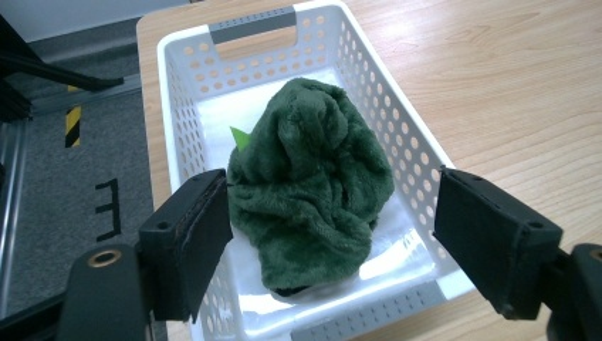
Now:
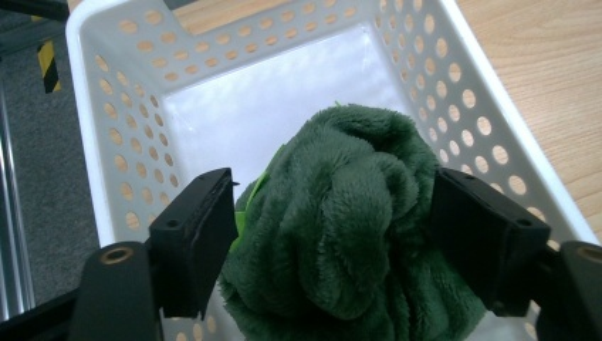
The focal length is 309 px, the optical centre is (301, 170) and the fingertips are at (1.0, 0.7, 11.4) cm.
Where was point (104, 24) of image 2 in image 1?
[176, 48]
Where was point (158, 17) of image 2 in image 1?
[206, 47]
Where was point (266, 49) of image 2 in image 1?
[266, 78]
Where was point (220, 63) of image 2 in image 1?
[236, 83]
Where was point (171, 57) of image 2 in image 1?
[207, 74]
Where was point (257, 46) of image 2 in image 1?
[261, 75]
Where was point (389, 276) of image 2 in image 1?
[332, 174]
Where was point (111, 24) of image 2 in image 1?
[180, 48]
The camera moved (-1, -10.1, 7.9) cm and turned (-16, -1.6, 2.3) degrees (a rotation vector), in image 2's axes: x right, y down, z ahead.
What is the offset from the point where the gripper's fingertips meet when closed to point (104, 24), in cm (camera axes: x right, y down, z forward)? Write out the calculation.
Same point in image 1: (176, 48)
Lens distortion: small
With the camera's turn undone = (176, 48) rotated by (16, 1.6, -2.3) degrees = (159, -59)
Parallax in y = -59 - 24 = -83 px
Pixels from centre = -59 - 170 = -229 px
Depth = (focal length * move down - pixels from centre * move ahead) / parallax = (309 * (-10.1) - (-229) * 7.9) / (-83) = (-3120.9 - (-1809.1)) / (-83) = -1311.8 / (-83) = 15.8 cm
Right of the camera = (x - centre x) * depth / focal length = (104 - 301) * 15.8 / 309 = -10.1 cm
Down from the camera = (y - centre y) * depth / focal length = (24 - 170) * 15.8 / 309 = -7.5 cm
Offset = (right, down, depth) - fingertips = (-10.1, -7.5, 15.8) - (1.0, 0.7, 11.4) = (-11.1, -8.2, 4.4) cm
Between the fingers? no
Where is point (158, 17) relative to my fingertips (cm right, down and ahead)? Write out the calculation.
Same point in image 1: (206, 47)
Lens distortion: small
With the camera's turn undone = (206, 47) rotated by (16, 1.6, -2.3) degrees = (193, -62)
Parallax in y = -62 - 17 = -79 px
Pixels from centre = -62 - 170 = -232 px
Depth = (focal length * move down - pixels from centre * move ahead) / parallax = (309 * (-10.1) - (-232) * 7.9) / (-79) = (-3120.9 - (-1832.8)) / (-79) = -1288.1 / (-79) = 16.3 cm
Right of the camera = (x - centre x) * depth / focal length = (158 - 301) * 16.3 / 309 = -7.5 cm
Down from the camera = (y - centre y) * depth / focal length = (17 - 170) * 16.3 / 309 = -8.1 cm
Offset = (right, down, depth) - fingertips = (-7.5, -8.1, 16.3) - (1.0, 0.7, 11.4) = (-8.5, -8.8, 4.9) cm
Between the fingers? no
